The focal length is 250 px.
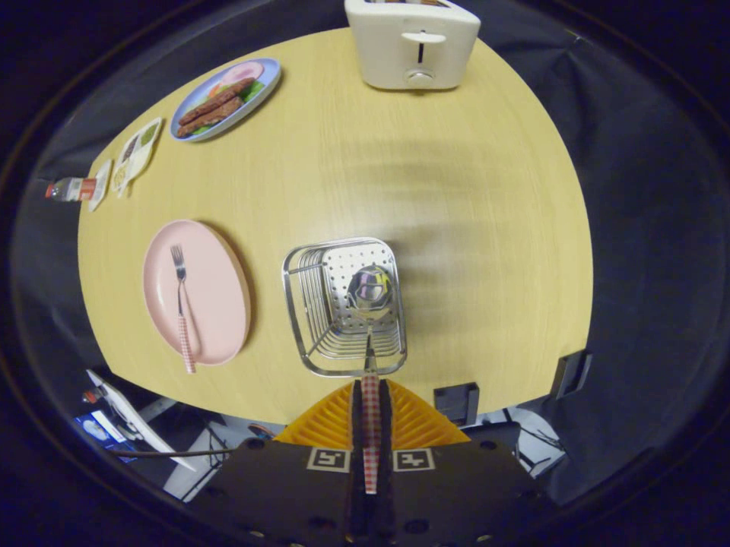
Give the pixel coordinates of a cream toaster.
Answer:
(412, 42)

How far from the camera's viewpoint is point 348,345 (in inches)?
9.72

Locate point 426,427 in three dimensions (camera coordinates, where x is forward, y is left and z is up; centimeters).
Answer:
(8.3, -2.6, -7.6)

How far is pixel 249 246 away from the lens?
0.821 feet

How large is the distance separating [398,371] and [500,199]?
24.1cm

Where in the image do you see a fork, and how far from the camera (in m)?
(181,304), 0.263 m

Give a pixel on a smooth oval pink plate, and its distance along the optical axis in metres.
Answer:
(217, 281), 0.254 metres

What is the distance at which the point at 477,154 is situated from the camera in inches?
8.54

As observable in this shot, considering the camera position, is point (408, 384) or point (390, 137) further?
point (408, 384)

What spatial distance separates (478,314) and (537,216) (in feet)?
0.48

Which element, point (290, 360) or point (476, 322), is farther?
point (290, 360)

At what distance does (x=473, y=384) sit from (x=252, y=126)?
0.46 meters

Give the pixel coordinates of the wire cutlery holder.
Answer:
(308,319)

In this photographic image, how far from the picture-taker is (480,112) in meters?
0.21

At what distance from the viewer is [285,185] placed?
24.0 centimetres

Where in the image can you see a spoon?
(369, 304)

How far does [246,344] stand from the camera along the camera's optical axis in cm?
26.3

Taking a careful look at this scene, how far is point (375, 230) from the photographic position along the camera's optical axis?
236mm

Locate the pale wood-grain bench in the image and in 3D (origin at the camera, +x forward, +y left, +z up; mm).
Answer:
[475, 229], at (226, -111, 52)

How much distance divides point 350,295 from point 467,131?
0.25 meters

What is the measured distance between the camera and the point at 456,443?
0.207ft

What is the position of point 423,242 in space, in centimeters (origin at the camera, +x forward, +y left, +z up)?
(23.3, -5.7, 3.5)
